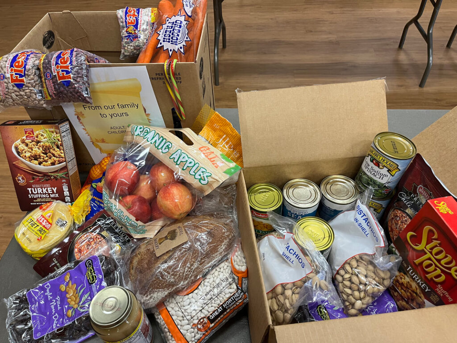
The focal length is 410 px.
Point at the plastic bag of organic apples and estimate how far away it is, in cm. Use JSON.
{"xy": [160, 177], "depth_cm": 79.6}
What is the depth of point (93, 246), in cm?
79.1
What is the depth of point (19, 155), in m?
0.872
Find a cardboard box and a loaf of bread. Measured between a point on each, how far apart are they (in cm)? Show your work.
Cardboard box: at (109, 48), depth ≈ 106.1 cm
Loaf of bread: at (180, 259), depth ≈ 72.7 cm
Difference in the image plane ≈ 52.8 cm
Depth difference = 106.1 - 72.7 = 33.4 cm
Distance = √(difference in the image plane² + depth difference²) = √(52.8² + 33.4²) = 62.5 cm
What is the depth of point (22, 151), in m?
0.873
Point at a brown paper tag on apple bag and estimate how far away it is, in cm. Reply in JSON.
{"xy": [186, 156], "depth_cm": 78.5}
